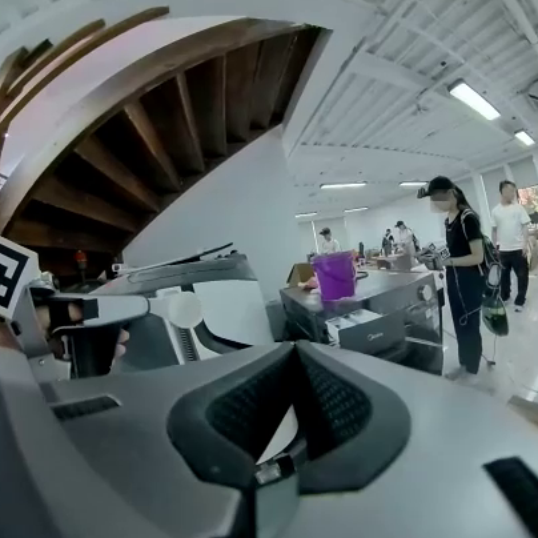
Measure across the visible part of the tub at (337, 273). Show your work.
True size ≈ 15.0 cm
Edge pixels: (317, 279), (356, 272)
Size in the image = sqrt((356 - 317)^2 + (279 - 272)^2) = 40 px
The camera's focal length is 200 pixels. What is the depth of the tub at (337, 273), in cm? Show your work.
Depth = focal length * true size / size in the image = 200 * 15.0 / 40 = 75.0 cm
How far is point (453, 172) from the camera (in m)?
4.498
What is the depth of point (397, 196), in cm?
528.6
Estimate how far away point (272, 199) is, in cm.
207.8
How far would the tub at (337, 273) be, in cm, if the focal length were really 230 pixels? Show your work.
Depth = focal length * true size / size in the image = 230 * 15.0 / 40 = 86.2 cm
